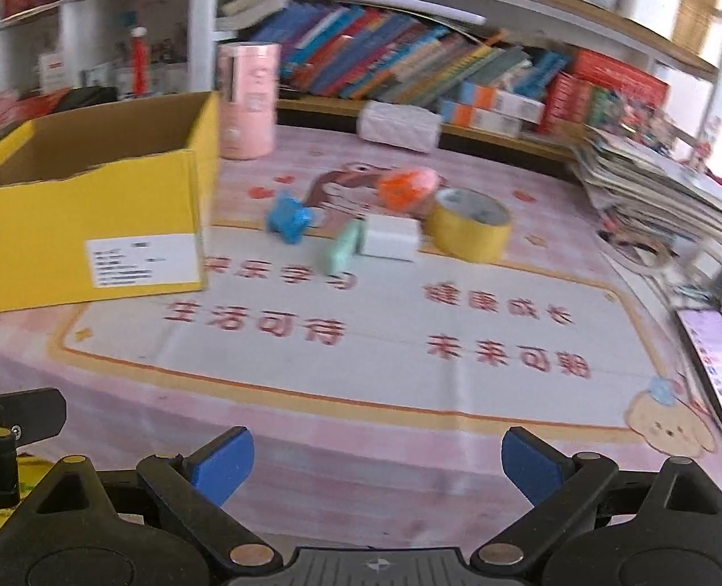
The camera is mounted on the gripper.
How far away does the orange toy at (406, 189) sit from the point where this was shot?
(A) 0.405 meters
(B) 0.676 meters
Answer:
(A) 0.405 meters
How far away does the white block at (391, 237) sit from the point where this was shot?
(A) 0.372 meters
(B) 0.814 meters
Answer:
(A) 0.372 meters
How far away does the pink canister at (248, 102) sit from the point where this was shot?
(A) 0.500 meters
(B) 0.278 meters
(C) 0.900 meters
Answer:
(A) 0.500 meters
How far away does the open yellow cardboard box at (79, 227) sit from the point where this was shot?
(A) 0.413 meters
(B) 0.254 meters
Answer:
(B) 0.254 meters
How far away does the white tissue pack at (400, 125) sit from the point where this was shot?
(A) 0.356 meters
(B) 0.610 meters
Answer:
(B) 0.610 meters
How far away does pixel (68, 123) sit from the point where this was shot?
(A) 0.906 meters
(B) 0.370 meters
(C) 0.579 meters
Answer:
(B) 0.370 meters
